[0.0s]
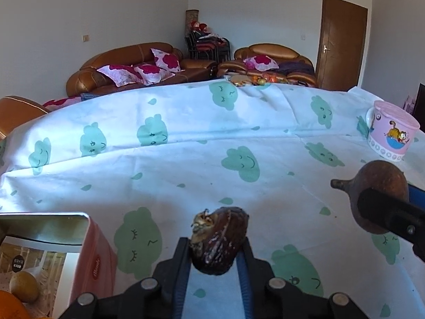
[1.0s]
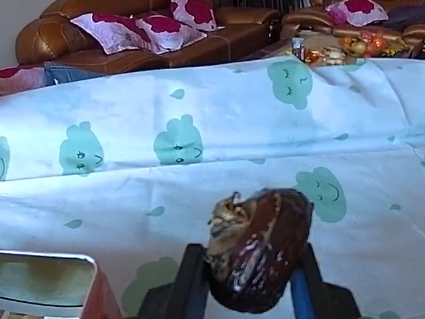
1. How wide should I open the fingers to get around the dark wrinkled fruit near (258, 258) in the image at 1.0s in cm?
2.7 centimeters
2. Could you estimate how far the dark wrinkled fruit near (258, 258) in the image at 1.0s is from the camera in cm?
10.1 centimeters
